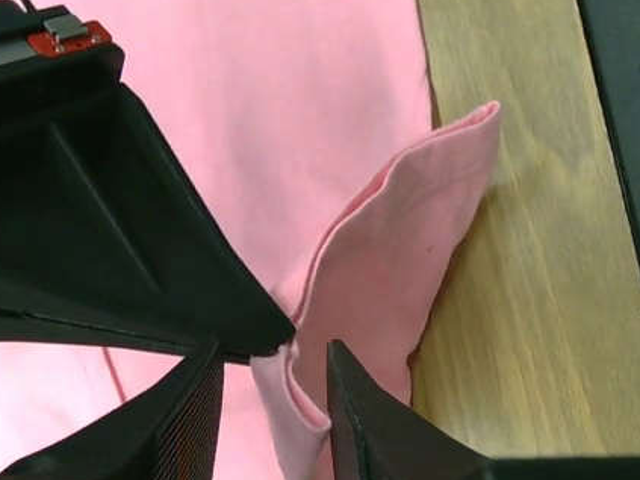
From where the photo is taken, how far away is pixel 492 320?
253mm

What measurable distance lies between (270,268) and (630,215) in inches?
6.42

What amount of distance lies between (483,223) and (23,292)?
0.625 feet

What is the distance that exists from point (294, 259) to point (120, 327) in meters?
0.160

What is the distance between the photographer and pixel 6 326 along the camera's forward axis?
14.0 cm

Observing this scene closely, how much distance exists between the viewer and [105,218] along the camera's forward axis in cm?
14.5

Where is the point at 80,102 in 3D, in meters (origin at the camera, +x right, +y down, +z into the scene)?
(-0.061, -0.035, 0.150)

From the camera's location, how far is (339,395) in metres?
0.111

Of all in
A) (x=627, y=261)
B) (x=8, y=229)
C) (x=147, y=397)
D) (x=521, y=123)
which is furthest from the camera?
(x=521, y=123)

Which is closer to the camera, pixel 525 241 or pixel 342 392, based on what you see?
pixel 342 392

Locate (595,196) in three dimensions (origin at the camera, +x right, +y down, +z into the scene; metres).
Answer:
(0.111, -0.017, 0.243)

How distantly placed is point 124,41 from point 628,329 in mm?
316

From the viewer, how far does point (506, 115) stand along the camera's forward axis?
262 mm

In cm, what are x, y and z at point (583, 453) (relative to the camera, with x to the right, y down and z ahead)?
(10.5, 8.5, 23.3)

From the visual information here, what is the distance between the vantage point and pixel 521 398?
0.801 feet

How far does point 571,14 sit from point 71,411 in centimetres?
33.3

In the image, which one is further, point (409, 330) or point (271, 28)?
point (271, 28)

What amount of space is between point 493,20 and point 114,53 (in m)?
0.182

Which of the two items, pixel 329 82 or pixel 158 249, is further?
pixel 329 82

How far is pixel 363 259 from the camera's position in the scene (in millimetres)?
189

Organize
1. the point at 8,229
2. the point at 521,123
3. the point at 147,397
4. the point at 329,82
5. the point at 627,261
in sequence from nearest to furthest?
the point at 147,397 < the point at 8,229 < the point at 627,261 < the point at 521,123 < the point at 329,82

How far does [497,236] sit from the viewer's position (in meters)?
0.257

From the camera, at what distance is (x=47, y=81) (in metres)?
0.139
